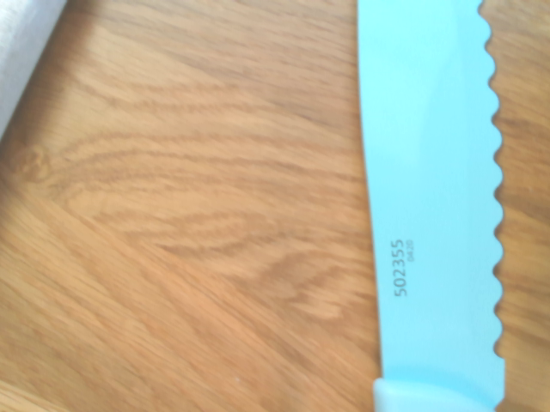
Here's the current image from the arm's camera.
[INFO] point (336, 70) z distance from camera: 16 centimeters
[INFO] point-to-point distance point (45, 294)–point (478, 197): 13 centimeters
[INFO] distance camera to point (340, 114): 16 centimeters
[INFO] estimated depth of point (249, 395): 15 centimeters
[INFO] point (403, 350) depth: 15 centimeters
[INFO] camera depth of point (150, 92): 15 centimeters
